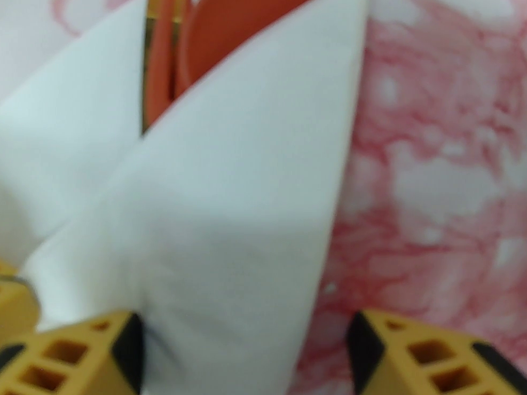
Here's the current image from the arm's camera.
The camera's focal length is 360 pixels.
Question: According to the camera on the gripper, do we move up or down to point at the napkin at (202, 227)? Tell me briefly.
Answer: Up from the camera's view.

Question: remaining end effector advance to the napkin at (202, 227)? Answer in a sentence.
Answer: I'd say 1.1 cm.

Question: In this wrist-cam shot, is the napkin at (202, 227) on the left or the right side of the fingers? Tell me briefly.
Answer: Easy: left.

